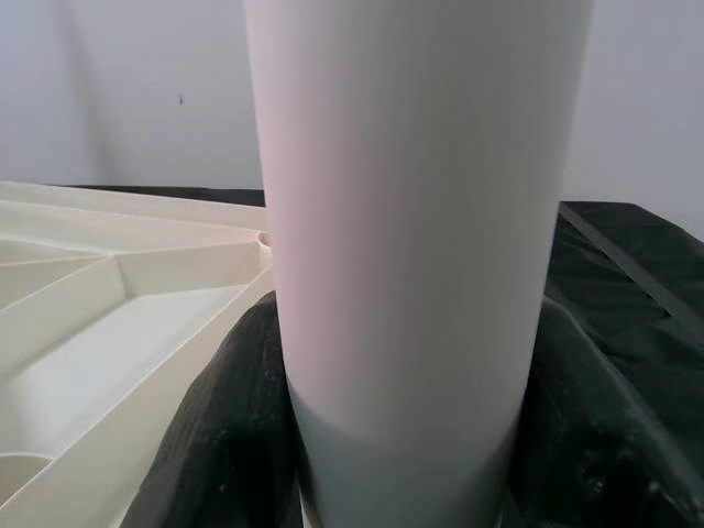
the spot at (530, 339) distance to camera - 0.060 m
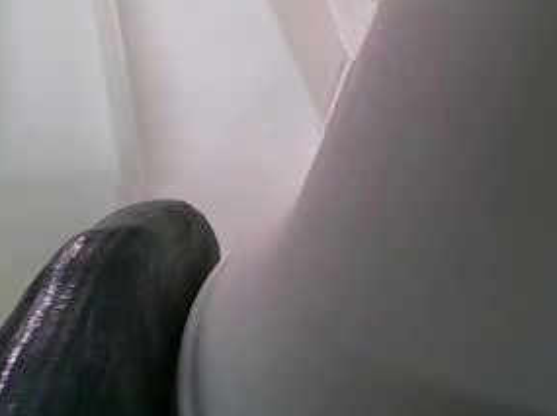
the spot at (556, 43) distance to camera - 0.049 m
